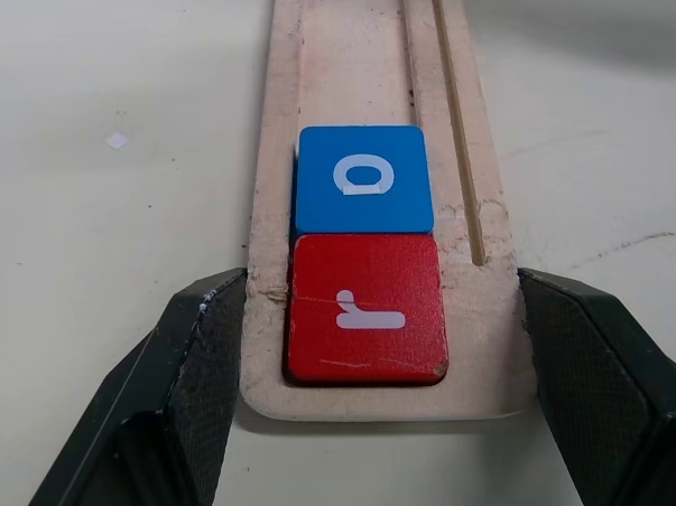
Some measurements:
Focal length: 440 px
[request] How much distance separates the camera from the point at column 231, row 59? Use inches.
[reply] Roughly 5.5 inches.
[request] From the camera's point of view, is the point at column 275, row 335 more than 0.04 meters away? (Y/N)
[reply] Y
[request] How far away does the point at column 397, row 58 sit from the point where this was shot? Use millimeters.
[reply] Approximately 137 millimeters.
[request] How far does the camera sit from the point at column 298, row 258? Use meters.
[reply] Maybe 0.095 meters.
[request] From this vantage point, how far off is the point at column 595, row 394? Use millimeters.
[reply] About 70 millimeters from the camera.
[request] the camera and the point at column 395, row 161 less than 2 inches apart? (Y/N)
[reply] N
